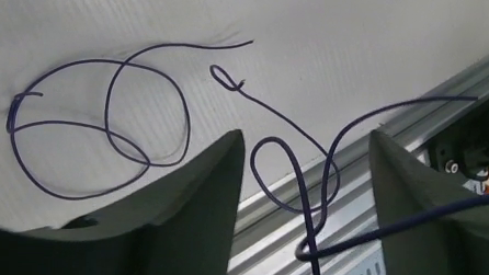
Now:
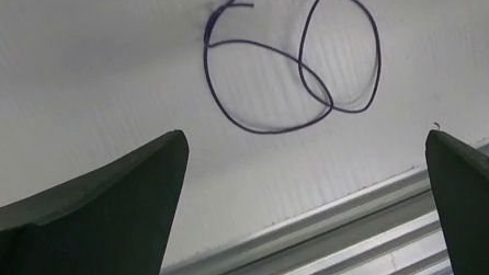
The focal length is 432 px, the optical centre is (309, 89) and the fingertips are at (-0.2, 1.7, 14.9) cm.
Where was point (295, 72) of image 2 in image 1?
[105, 140]
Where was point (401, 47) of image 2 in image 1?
[207, 102]
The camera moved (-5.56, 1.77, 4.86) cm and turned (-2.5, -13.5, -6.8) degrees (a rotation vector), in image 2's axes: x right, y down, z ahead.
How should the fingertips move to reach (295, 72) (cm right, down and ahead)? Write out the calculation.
Match in image 1: (105, 140)
Lens distortion: small
With the camera's turn undone = (105, 140) rotated by (2.5, 13.5, 6.8) degrees = (216, 101)
Disparity in x = 216 − 295 = -79 px
Pixels from centre = 216 − 309 = -93 px
Depth = (focal length × move right − pixels from centre × move ahead) ÷ disparity = (432 × (-5.56) − (-93) × 4.86) ÷ (-79) = (-2401.92 − (-451.98)) ÷ (-79) = -1949.94 ÷ (-79) = 24.7 cm
Right of the camera = (x − centre x) × depth ÷ focal length = (295 − 309) × 24.7 ÷ 432 = -0.8 cm
Down from the camera = (y − centre y) × depth ÷ focal length = (72 − 89) × 24.7 ÷ 432 = -1.0 cm
From the fingertips = (right, down, depth) − fingertips = (-0.8, -1.0, 24.7) − (-0.2, 1.7, 14.9) = (-0.6, -2.7, 9.8) cm
If I closed now, would that point be between the fingertips? no
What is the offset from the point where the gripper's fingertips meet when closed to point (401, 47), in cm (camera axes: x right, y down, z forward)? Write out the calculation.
Match in image 1: (207, 102)
Lens distortion: small
With the camera's turn undone = (207, 102) rotated by (2.5, 13.5, 6.8) degrees = (311, 77)
Disparity in x = 311 − 401 = -90 px
Pixels from centre = 311 − 309 = 2 px
Depth = (focal length × move right − pixels from centre × move ahead) ÷ disparity = (432 × (-5.56) − 2 × 4.86) ÷ (-90) = (-2401.92 − 9.72) ÷ (-90) = -2411.64 ÷ (-90) = 26.8 cm
Right of the camera = (x − centre x) × depth ÷ focal length = (401 − 309) × 26.8 ÷ 432 = 5.7 cm
Down from the camera = (y − centre y) × depth ÷ focal length = (47 − 89) × 26.8 ÷ 432 = -2.6 cm
From the fingertips = (right, down, depth) − fingertips = (5.7, -2.6, 26.8) − (-0.2, 1.7, 14.9) = (5.9, -4.3, 11.9) cm
If I closed now, would that point be between the fingertips? no
